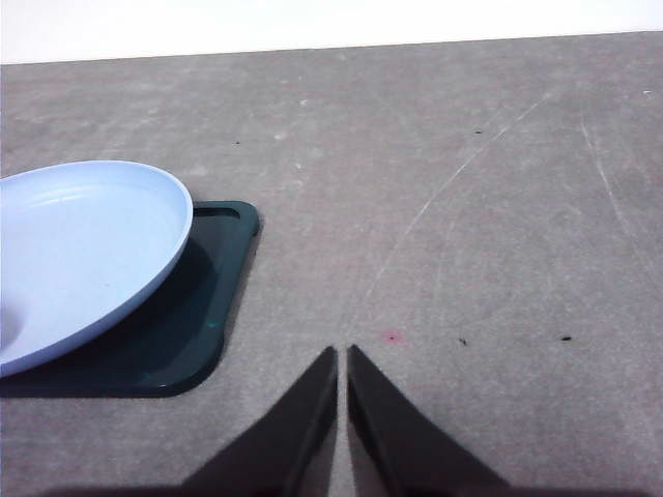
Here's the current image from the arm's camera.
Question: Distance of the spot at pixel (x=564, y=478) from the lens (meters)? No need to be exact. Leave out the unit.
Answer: 0.19

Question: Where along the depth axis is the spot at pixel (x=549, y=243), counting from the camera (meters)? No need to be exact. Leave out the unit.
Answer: 0.31

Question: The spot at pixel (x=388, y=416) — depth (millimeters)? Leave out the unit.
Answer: 85

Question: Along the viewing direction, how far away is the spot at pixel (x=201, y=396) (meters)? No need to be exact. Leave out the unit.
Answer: 0.23

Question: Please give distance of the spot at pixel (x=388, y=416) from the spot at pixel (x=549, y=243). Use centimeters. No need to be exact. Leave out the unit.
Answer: 26

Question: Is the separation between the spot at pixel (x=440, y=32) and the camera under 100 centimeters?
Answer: Yes.

